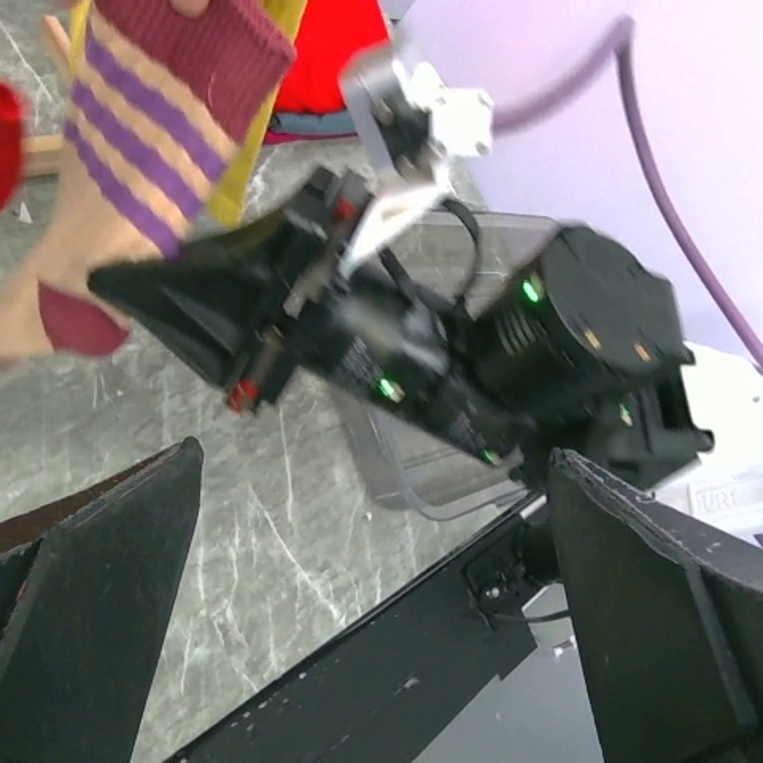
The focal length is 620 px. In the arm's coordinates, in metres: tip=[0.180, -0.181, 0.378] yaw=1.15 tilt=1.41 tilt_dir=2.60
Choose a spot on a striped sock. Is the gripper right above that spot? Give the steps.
Striped sock: pixel (169, 86)
Spot straight below the gripper: (57, 615)
Offset right in the image: about -0.059 m (as if seen from straight overhead; perspective puts the point's pixel right of the landing spot)
Offset up in the image: about 0.149 m
Image right, in the arm's axes = (cos(yaw), sin(yaw)) = (cos(1.15), sin(1.15)) = (0.408, 0.913)
Image up, in the arm's axes = (-sin(yaw), cos(yaw)) = (-0.913, 0.408)
Move = offset right * image right + offset up * image up = -0.059 * (0.408, 0.913) + 0.149 * (-0.913, 0.408) = (-0.160, 0.007) m
Target = tip + move = (0.180, -0.181) + (-0.160, 0.007) = (0.020, -0.174) m
Length of the move = sqrt((-0.160)^2 + 0.007^2) = 0.160 m
Lined up (within 0.02 m)? 0.160 >= 0.02, so no
